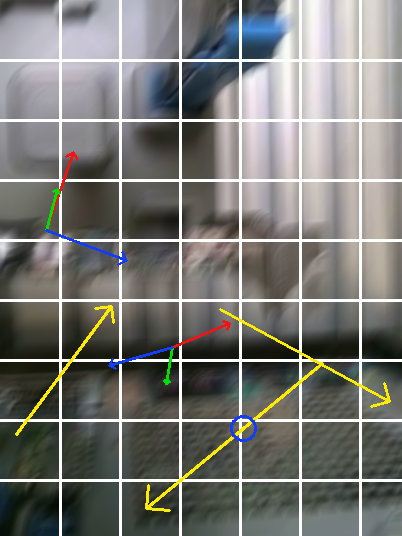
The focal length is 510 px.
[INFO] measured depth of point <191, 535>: 0.161 metres
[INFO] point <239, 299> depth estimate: 0.311 metres
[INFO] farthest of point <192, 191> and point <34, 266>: point <192, 191>
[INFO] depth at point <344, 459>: 0.207 metres
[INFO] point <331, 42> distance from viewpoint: 0.297 metres
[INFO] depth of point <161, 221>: 0.277 metres
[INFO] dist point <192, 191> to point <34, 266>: 0.179 metres
